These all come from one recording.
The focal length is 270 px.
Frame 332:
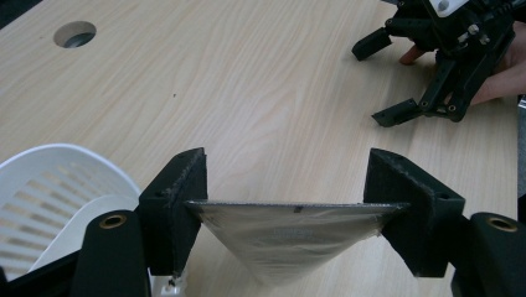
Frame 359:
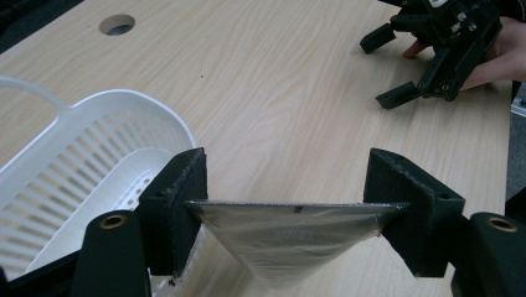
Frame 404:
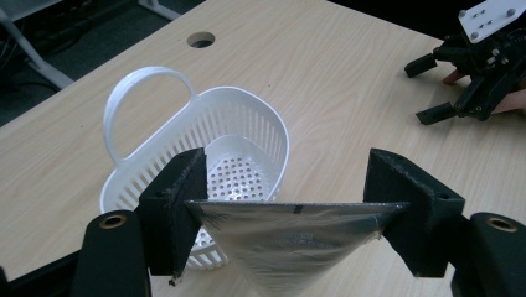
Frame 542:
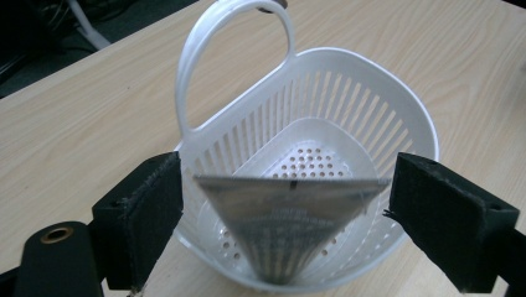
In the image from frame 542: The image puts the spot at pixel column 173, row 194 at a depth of 3.5 inches.
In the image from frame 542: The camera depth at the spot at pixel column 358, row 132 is 8.8 inches.
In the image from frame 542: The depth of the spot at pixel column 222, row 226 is 8.6 inches.
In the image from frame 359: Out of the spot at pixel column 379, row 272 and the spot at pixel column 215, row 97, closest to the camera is the spot at pixel column 379, row 272.
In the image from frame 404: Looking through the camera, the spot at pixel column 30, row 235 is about 11.1 inches away.
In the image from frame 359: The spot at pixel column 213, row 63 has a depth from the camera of 13.7 inches.
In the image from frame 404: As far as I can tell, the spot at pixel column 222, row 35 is 19.1 inches from the camera.
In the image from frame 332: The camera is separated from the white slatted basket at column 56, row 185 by 6.7 inches.
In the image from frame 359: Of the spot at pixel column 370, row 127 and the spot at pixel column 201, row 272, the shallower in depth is the spot at pixel column 201, row 272.
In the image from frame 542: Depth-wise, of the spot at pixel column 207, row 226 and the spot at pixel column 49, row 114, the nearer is the spot at pixel column 207, row 226.
